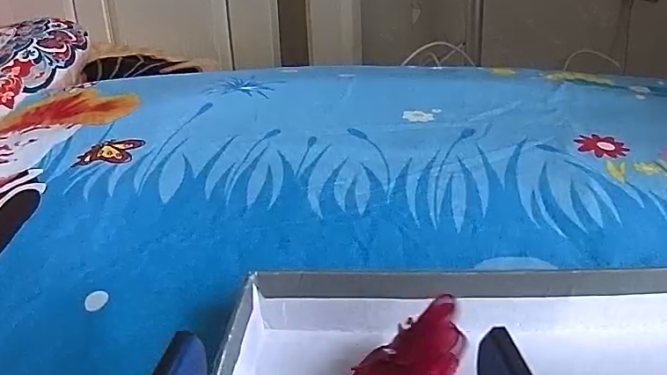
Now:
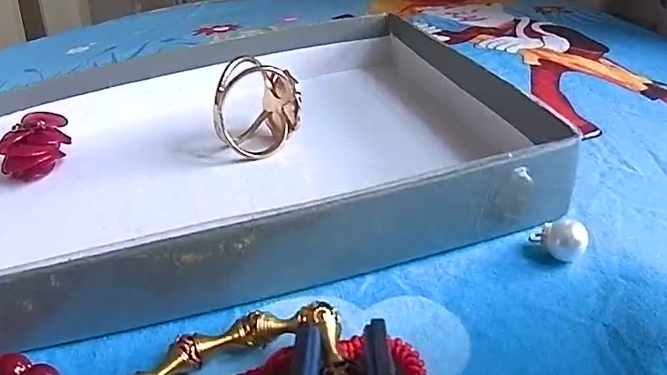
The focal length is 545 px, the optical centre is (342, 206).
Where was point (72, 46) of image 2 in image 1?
[407, 106]
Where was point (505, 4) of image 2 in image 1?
out of view
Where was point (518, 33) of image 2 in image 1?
out of view
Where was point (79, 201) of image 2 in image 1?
out of view
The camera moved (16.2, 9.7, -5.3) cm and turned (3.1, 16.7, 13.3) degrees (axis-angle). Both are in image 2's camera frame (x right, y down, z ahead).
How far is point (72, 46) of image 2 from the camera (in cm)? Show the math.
Match in image 1: (407, 106)
Lens distortion: too large to triangulate
Depth by eye ≈ 43.4 cm
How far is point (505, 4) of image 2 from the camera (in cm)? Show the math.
Match in image 1: out of view, so can't triangulate
Depth by eye ≈ 45.2 cm
